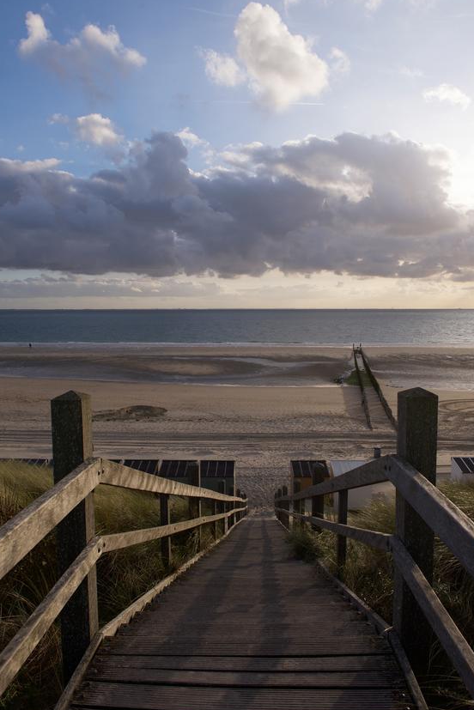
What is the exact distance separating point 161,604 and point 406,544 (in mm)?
1854

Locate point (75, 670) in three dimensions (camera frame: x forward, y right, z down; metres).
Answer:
(2.32, -0.73, 1.44)

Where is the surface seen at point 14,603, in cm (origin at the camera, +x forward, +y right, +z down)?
(316, -138, 155)

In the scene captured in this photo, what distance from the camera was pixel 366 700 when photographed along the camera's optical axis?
6.95 feet

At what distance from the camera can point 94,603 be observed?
257cm

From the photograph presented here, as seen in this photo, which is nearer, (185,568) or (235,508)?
(185,568)

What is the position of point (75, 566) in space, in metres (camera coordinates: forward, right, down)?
(2.33, -0.74, 0.97)

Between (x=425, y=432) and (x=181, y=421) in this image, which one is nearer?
(x=425, y=432)

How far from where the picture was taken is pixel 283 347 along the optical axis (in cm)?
7084

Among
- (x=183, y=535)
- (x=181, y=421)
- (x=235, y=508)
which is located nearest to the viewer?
(x=183, y=535)

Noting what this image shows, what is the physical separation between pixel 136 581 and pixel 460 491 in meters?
4.25

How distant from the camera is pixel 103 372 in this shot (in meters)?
44.6

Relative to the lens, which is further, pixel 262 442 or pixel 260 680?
pixel 262 442

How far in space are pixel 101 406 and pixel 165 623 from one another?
2676 cm

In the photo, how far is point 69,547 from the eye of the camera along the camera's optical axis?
2483 millimetres

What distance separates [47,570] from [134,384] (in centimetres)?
3474

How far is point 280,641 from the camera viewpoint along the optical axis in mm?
2748

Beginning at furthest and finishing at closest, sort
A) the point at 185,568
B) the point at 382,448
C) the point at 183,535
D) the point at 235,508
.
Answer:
the point at 382,448, the point at 235,508, the point at 183,535, the point at 185,568

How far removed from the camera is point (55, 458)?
94.6 inches

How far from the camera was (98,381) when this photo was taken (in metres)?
38.9

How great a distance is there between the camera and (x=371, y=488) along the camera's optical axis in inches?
474

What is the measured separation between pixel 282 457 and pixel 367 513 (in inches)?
510

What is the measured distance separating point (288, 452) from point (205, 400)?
11.8m
